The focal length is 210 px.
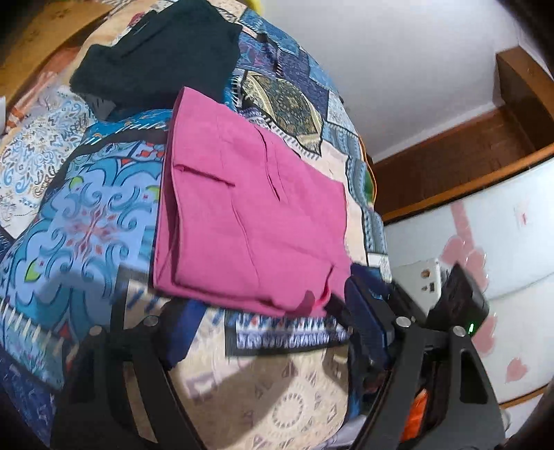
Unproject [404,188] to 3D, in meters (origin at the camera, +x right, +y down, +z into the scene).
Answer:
(1.334, -0.364, 1.945)

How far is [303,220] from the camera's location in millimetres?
202

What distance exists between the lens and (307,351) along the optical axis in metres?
0.145

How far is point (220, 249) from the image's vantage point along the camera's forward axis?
116 millimetres

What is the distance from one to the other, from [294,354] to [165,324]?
0.339ft

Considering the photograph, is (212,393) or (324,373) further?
(324,373)

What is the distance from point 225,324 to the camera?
113 millimetres

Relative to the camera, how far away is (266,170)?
7.79 inches

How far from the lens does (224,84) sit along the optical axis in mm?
268

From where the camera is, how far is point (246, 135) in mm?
191

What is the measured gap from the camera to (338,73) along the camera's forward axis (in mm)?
1331

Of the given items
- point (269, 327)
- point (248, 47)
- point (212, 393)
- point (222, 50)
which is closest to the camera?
point (212, 393)

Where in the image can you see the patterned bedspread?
(79,221)

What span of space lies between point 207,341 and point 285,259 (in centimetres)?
8.1

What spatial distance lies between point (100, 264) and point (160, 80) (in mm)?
264

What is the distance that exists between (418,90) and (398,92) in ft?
0.703

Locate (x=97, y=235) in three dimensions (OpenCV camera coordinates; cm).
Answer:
(-10.7, 0.7, 9.3)

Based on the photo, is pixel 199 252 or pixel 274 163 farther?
pixel 274 163
